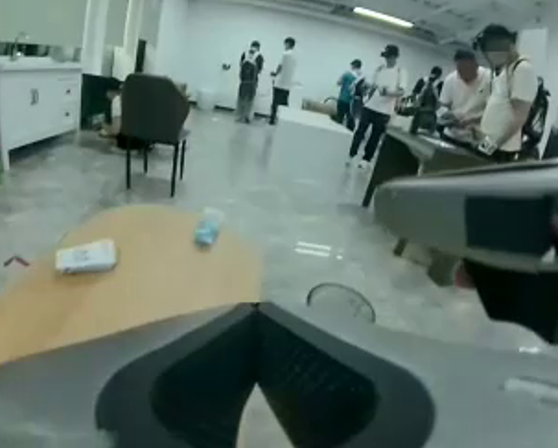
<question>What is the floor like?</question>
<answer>It is a shiny, grey floor that reflects the ceiling lights.</answer>
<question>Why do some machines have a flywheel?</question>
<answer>A flywheel stores rotational energy and helps keep the machine's speed steady.</answer>
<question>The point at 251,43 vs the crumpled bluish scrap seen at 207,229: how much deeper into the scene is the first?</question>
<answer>3.97 m</answer>
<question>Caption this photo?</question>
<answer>A gripper's view of a wooden table with two small items on it, with people standing around a bright room behind.</answer>
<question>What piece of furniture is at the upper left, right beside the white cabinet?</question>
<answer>A dark chair</answer>
